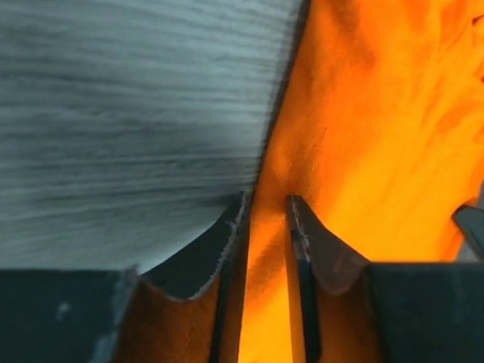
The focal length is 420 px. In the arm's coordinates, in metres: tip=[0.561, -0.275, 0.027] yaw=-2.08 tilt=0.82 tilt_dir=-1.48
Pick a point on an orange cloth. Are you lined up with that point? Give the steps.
Orange cloth: at (412, 68)
Spot straight below the gripper: (262, 192)
Offset right in the image ≈ 0.066 m
Offset up in the image ≈ 0.037 m
Image right, in the arm's axes = (cos(yaw), sin(yaw)) = (cos(-2.08), sin(-2.08)) = (-0.487, -0.873)
Image up, in the arm's axes = (-sin(yaw), cos(yaw)) = (0.873, -0.487)
Move = offset right × image right + offset up × image up = 0.066 × (-0.487, -0.873) + 0.037 × (0.873, -0.487) = (0.000, -0.076) m
New position = tip + move = (0.561, -0.275) + (0.000, -0.076) = (0.561, -0.351) m
Length of the move = √(0.000² + (-0.076)²) = 0.076 m
Lined up (within 0.02 m)? 0.076 ≥ 0.02, so no
